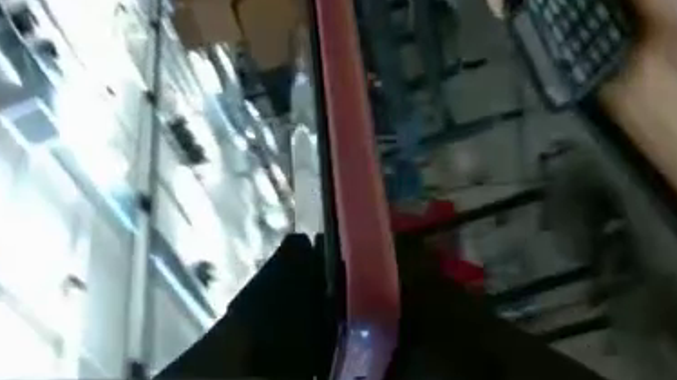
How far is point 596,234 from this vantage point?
3.052m

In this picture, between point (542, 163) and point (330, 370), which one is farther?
point (542, 163)

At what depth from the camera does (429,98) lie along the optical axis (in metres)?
4.293

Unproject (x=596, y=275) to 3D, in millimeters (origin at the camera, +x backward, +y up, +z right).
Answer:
(-3159, -437, 1315)

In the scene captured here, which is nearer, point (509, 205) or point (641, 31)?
point (641, 31)

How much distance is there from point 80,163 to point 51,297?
107.6cm

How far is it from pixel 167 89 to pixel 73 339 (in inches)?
98.30

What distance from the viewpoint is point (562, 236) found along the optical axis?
139.79 inches

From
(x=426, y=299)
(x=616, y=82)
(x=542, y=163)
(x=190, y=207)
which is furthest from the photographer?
(x=190, y=207)

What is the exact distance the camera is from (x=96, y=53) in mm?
5087

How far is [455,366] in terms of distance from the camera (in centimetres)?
6.4

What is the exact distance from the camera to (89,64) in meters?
4.949

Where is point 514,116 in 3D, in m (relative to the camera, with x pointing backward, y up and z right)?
(-3.962, 0.489, 1.152)

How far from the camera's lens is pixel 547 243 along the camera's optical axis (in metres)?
3.879

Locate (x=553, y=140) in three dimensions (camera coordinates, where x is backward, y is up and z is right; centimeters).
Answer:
(-343.9, 28.8, 120.9)

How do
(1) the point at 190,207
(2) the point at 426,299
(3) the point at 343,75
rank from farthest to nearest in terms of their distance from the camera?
(1) the point at 190,207
(3) the point at 343,75
(2) the point at 426,299

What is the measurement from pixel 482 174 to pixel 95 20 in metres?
3.722

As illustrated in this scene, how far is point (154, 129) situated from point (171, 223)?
2.962 ft

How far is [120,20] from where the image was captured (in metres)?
5.243

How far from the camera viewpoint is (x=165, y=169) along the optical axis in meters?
5.451

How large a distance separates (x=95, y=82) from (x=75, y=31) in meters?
0.469

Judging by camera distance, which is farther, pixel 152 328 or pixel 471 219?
pixel 152 328

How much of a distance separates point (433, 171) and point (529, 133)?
137.4 centimetres
